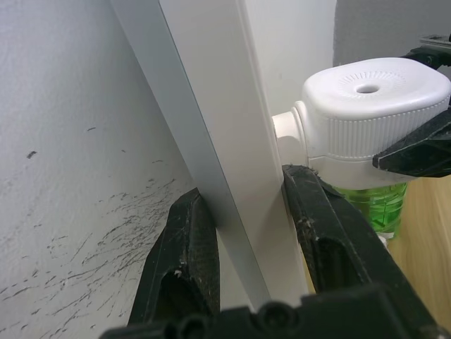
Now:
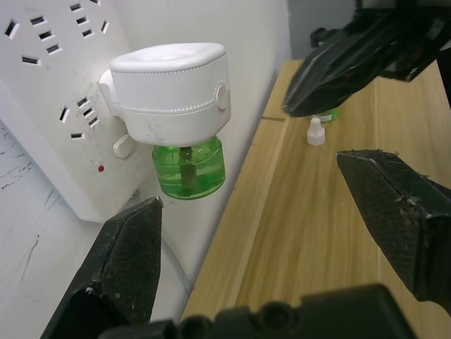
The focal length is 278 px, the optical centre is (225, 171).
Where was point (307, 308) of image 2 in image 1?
on the gripper
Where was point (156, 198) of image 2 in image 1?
moved
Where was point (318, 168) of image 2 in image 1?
hidden
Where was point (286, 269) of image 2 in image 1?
out of view
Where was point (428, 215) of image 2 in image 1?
on the gripper
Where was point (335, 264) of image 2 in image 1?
out of view
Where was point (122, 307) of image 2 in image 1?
on the gripper
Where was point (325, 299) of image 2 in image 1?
on the gripper
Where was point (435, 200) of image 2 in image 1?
on the gripper
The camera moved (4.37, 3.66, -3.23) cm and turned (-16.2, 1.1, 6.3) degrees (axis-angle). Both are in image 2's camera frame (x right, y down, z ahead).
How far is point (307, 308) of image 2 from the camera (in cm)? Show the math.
Match in image 1: it moves with the camera, so can't triangulate
Depth by eye ~ 5.7 cm
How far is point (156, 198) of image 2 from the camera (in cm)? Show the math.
Match in image 1: it moved, so can't triangulate
Depth by eye ~ 11.7 cm
